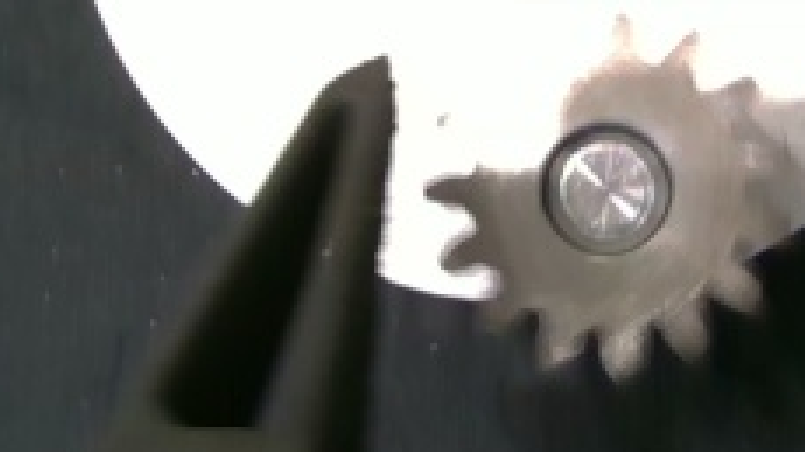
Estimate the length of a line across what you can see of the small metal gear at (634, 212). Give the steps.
Physical size ≈ 4.0 cm
Edge pixels: (501, 328), (755, 108)
Size in pixels = √((755 − 501)² + (328 − 108)²) = 336 px
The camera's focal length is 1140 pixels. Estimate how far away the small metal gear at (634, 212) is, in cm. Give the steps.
Depth = focal length × physical size ÷ size in pixels = 1140 × 4.0 ÷ 336 = 13.6 cm
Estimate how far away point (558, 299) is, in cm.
12.3
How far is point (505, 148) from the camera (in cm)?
12.7
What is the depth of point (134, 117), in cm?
17.5
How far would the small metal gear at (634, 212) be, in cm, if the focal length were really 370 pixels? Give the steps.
Depth = focal length × physical size ÷ size in pixels = 370 × 4.0 ÷ 336 = 4.4 cm
